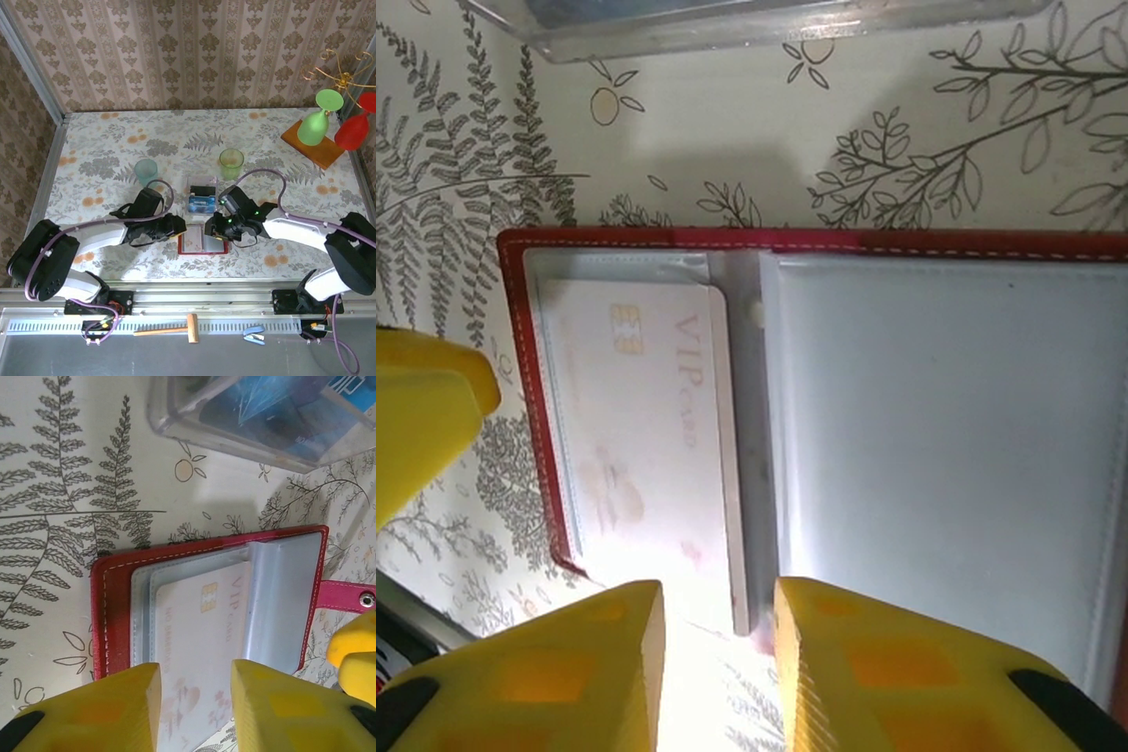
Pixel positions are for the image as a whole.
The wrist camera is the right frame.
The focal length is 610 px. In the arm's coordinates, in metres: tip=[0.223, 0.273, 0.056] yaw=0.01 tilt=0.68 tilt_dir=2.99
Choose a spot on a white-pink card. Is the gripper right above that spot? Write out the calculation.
White-pink card: pixel (638, 408)
Spot straight below the gripper: (829, 510)
Offset right in the image ≈ -0.050 m
Offset up in the image ≈ 0.009 m
Image right, in the arm's axes = (cos(yaw), sin(yaw)) = (cos(0.01), sin(0.01)) = (1.000, 0.010)
Image up, in the arm's axes = (-sin(yaw), cos(yaw)) = (-0.010, 1.000)
Move = offset right * image right + offset up * image up = -0.050 * (1.000, 0.010) + 0.009 * (-0.010, 1.000) = (-0.050, 0.008) m
New position = tip + move = (0.223, 0.273) + (-0.050, 0.008) = (0.173, 0.281) m
Length of the move = sqrt((-0.050)^2 + 0.008^2) = 0.051 m
Lined up (within 0.02 m)? 0.051 >= 0.02, so no
